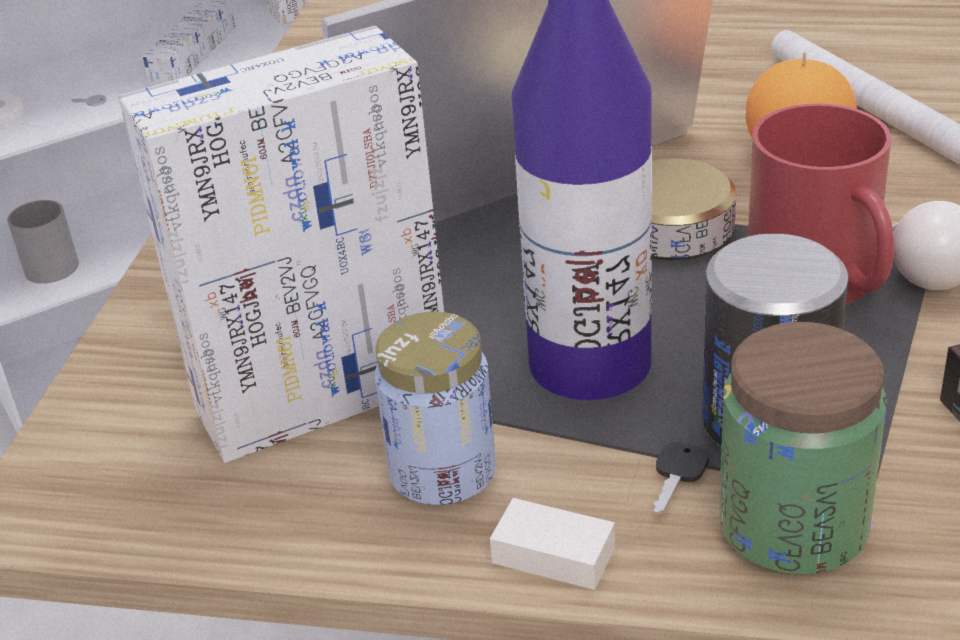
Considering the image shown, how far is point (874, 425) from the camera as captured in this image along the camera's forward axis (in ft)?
2.185

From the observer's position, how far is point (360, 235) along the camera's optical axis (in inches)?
30.57

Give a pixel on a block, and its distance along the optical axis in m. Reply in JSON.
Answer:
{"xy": [553, 543], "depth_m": 0.723}

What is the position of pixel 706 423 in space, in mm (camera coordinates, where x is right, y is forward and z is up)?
(129, 798, -59)

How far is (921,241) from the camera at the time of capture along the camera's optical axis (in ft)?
2.856

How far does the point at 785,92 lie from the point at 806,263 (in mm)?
292

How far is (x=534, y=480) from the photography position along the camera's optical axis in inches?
31.07

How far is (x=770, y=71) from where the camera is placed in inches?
40.26

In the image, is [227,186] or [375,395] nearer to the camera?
[227,186]

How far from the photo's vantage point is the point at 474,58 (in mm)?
928

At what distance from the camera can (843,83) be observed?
3.311ft

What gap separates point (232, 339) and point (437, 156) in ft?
0.841

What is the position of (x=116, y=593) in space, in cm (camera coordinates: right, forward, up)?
(-19.8, 76.1, -14.9)

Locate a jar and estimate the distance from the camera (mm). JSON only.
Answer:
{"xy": [435, 407], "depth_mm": 729}

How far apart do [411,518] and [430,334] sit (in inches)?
4.16

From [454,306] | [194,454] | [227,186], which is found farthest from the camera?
[454,306]

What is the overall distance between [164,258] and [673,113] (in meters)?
0.457

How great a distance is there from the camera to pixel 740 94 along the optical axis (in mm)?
1142

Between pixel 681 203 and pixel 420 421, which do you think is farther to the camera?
pixel 681 203
